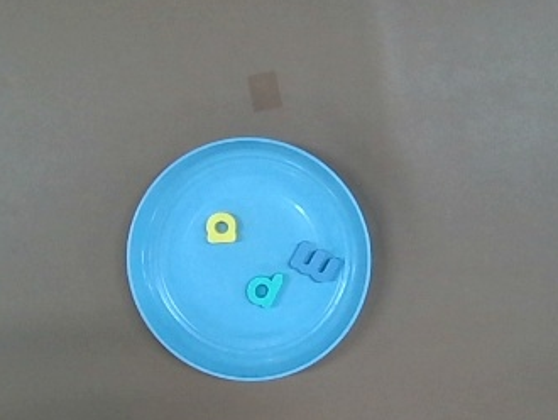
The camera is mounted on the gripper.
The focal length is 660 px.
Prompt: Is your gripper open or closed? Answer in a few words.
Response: Can't tell; gripper not visible.

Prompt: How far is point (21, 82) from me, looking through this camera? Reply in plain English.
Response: Measured from the camera, point (21, 82) is 558 millimetres away.

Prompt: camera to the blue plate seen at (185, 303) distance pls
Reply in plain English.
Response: The depth of the blue plate seen at (185, 303) is 550 millimetres.

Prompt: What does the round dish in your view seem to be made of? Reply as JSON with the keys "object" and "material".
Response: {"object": "round dish", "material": "plastic"}

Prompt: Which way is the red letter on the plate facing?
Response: There is no red letter on the plate; the letters there are yellow, teal green and dark blue.

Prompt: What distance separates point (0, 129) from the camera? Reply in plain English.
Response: Point (0, 129) sits 560 millimetres from the camera.

